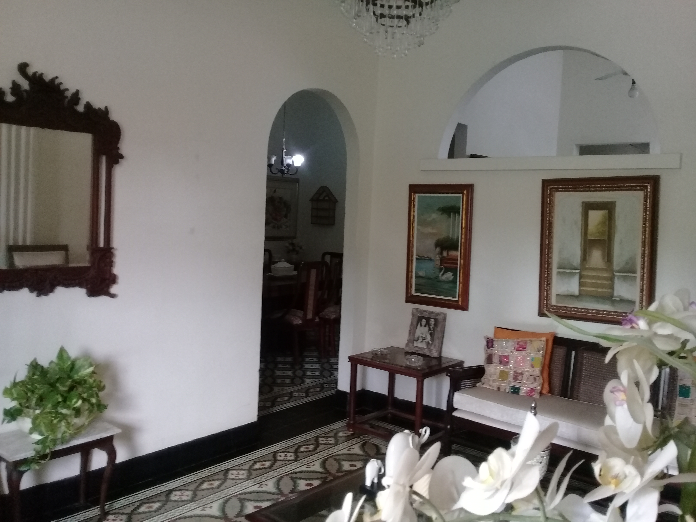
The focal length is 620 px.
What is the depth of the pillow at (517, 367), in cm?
400.7
